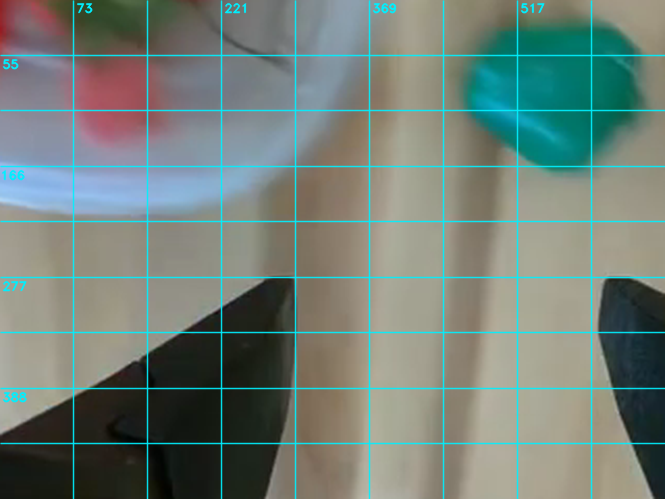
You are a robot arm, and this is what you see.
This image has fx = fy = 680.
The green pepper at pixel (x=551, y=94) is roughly 53 mm across.
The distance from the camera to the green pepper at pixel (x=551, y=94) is 207 mm.
